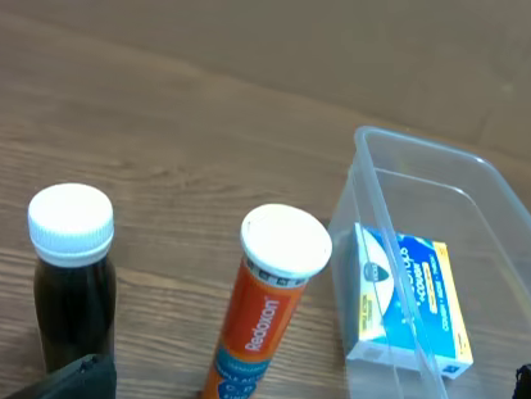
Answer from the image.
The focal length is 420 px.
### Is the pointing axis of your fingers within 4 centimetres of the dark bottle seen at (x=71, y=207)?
no

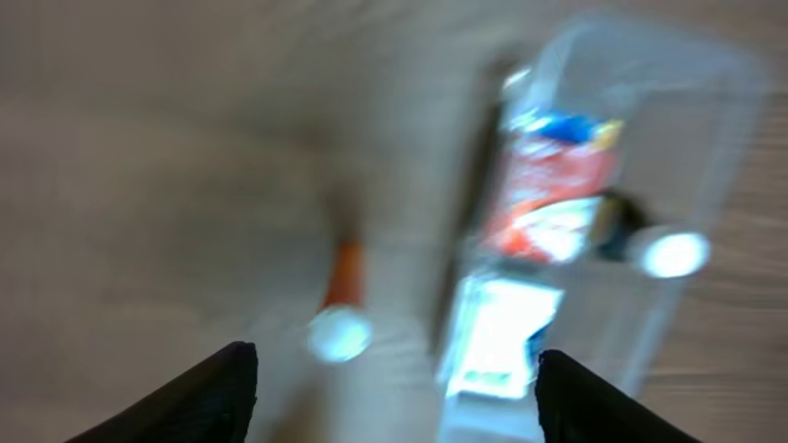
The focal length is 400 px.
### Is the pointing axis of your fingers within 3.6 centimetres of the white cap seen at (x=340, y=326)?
no

